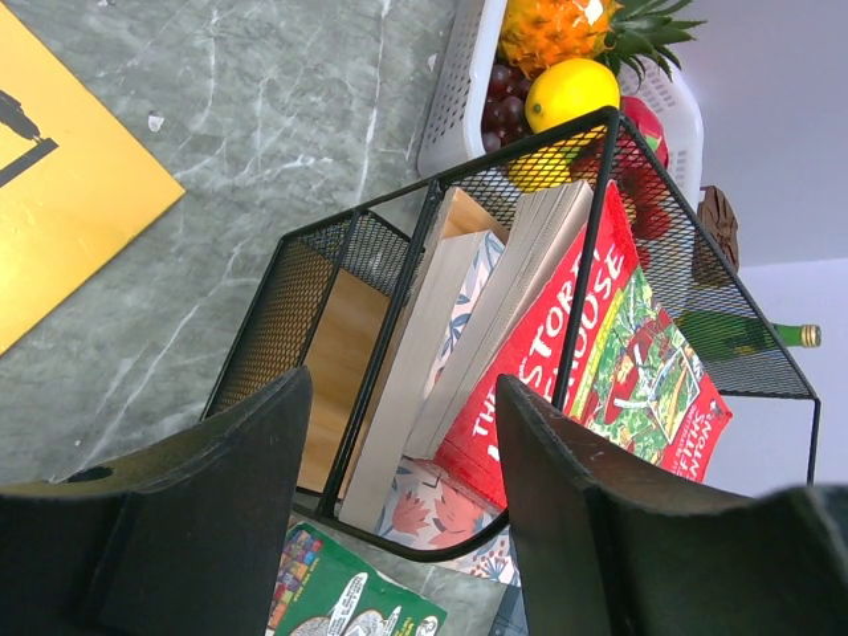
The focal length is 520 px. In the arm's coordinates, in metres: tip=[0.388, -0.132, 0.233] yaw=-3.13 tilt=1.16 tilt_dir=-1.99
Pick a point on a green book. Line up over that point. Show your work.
Green book: at (327, 592)
Spot straight below the gripper: (164, 376)
Offset right in the image ≈ 0.090 m
Offset up in the image ≈ -0.135 m
Image right, in the arm's axes = (cos(yaw), sin(yaw)) = (cos(-3.13), sin(-3.13)) = (-1.000, -0.012)
Image up, in the arm's axes = (-sin(yaw), cos(yaw)) = (0.012, -1.000)
Move = offset right × image right + offset up × image up = 0.090 × (-1.000, -0.012) + (-0.135) × (0.012, -1.000) = (-0.092, 0.134) m
Goal = tip + move = (0.388, -0.132) + (-0.092, 0.134) = (0.296, 0.002) m
Length of the move = √((-0.092)² + 0.134²) = 0.163 m
Lined up before the move (within 0.02 m)? 0.163 ≥ 0.02, so no
